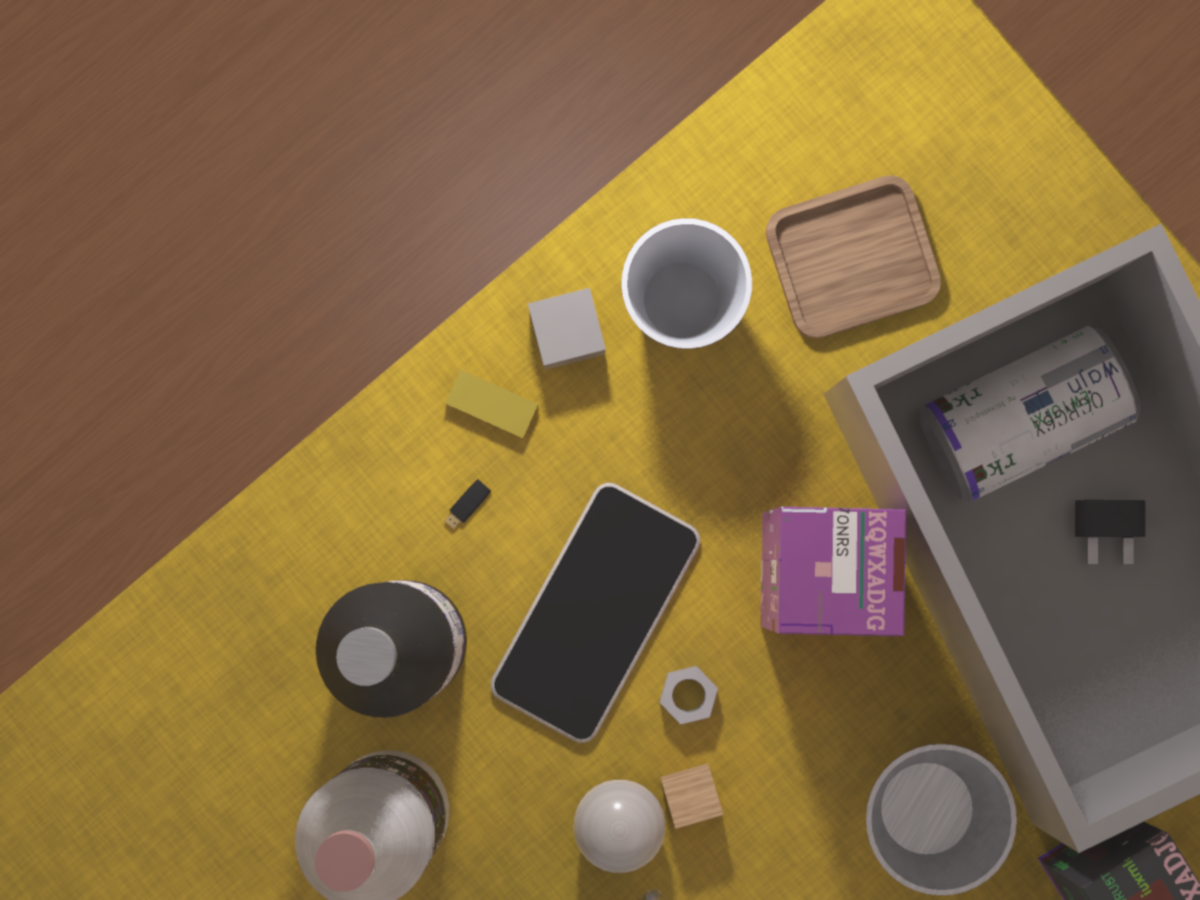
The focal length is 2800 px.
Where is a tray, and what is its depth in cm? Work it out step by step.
Position in the image: (853, 257)
Edges: (780, 279), (925, 233)
Apparent size = sqrt((925 - 780)^2 + (279 - 233)^2) = 152 px
Actual size ≈ 9.5 cm
Depth = focal length * actual size / apparent size = 2800 * 9.5 / 152 = 175.0 cm
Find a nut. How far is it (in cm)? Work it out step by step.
Position in the image: (695, 713)
Edges: (667, 674), (709, 715)
Apparent size = sqrt((709 - 667)^2 + (715 - 674)^2) = 59 px
Actual size ≈ 3.7 cm
Depth = focal length * actual size / apparent size = 2800 * 3.7 / 59 = 175.6 cm
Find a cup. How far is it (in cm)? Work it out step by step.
Position in the image: (686, 283)
Edges: (622, 283), (751, 283)
Apparent size = 751 - 622 = 129 px
Actual size ≈ 7.7 cm
Depth = focal length * actual size / apparent size = 2800 * 7.7 / 129 = 167.1 cm
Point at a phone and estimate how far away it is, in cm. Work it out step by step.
Position in the image: (595, 612)
Edges: (536, 719), (653, 506)
Apparent size = sqrt((653 - 536)^2 + (719 - 506)^2) = 243 px
Actual size ≈ 15.2 cm
Depth = focal length * actual size / apparent size = 2800 * 15.2 / 243 = 175.1 cm
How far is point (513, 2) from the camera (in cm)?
267.6
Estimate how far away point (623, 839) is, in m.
1.696
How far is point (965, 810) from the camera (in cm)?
174.8
